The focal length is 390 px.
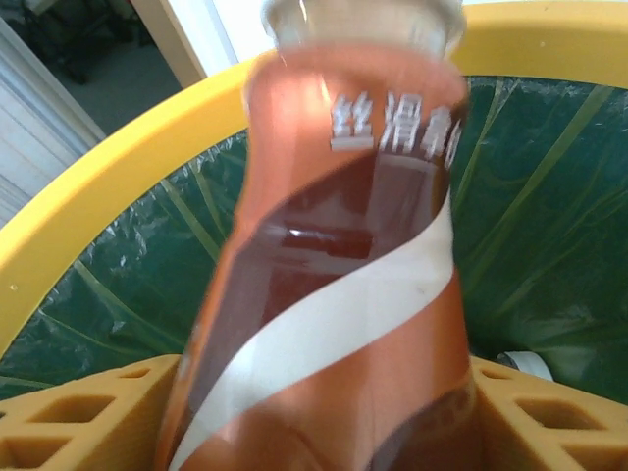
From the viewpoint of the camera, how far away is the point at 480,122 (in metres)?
0.140

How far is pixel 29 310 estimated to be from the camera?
119mm

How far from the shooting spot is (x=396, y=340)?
63 mm

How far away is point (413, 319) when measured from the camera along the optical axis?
0.065 m

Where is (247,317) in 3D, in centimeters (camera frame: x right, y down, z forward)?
(-1.1, 1.4, 6.5)

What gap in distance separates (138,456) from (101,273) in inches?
3.19

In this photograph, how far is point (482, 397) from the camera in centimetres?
7.2

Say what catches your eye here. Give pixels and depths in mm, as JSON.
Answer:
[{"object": "brown bottle", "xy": [334, 294], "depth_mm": 64}, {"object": "bin", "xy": [118, 186], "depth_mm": 131}]

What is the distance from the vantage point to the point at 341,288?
0.212 ft

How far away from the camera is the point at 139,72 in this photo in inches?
92.92

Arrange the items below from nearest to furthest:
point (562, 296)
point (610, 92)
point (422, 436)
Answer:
point (422, 436) < point (610, 92) < point (562, 296)

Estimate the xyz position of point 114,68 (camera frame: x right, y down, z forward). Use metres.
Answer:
(-1.268, -1.059, 2.463)

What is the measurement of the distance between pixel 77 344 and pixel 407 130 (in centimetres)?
12.8

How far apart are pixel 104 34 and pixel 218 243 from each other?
10.306ft

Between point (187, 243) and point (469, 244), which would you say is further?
point (469, 244)

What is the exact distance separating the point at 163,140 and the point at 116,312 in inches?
2.56

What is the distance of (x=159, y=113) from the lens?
133 millimetres

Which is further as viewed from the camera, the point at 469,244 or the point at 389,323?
the point at 469,244
